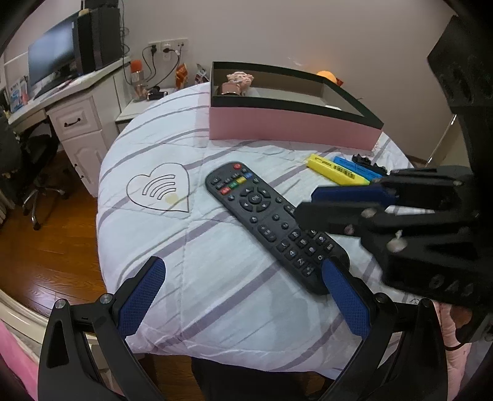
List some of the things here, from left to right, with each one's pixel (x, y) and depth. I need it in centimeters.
- white desk: [134, 109], 83.7 cm
- orange round object: [136, 65], 71.2 cm
- bottle with orange cap: [139, 83], 81.4 cm
- pink figurine: [244, 80], 27.8 cm
- black remote control: [263, 211], 15.6 cm
- black plastic part: [269, 221], 15.1 cm
- pink box: [281, 104], 20.6 cm
- orange round object: [327, 74], 90.3 cm
- yellow highlighter: [336, 173], 20.2 cm

